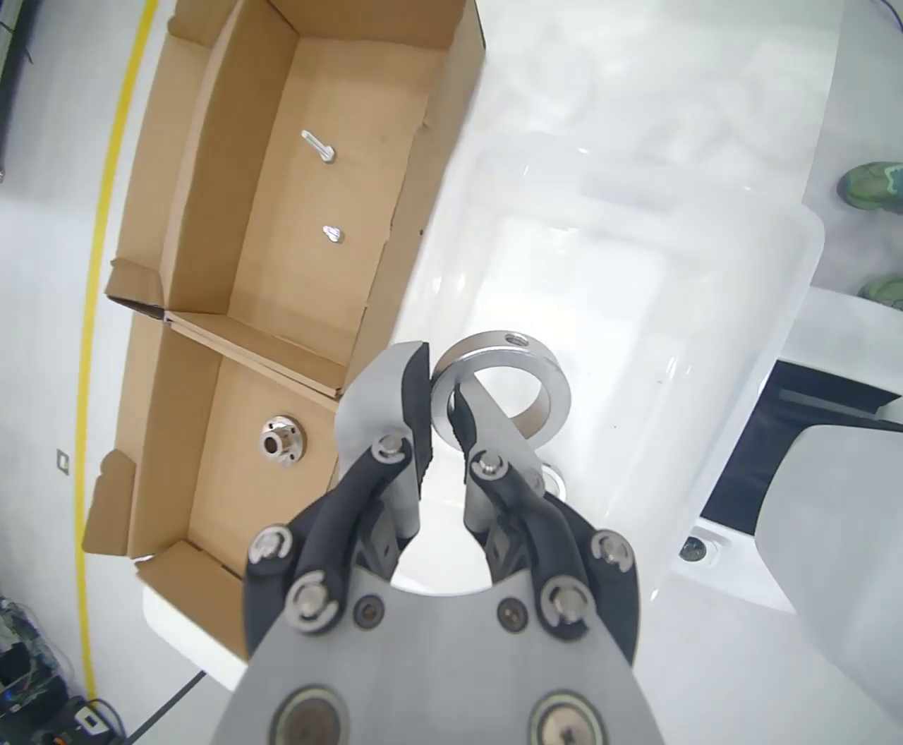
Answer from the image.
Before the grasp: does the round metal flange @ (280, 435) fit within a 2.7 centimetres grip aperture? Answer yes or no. No
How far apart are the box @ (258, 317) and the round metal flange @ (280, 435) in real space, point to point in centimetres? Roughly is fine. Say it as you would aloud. Thirteen centimetres
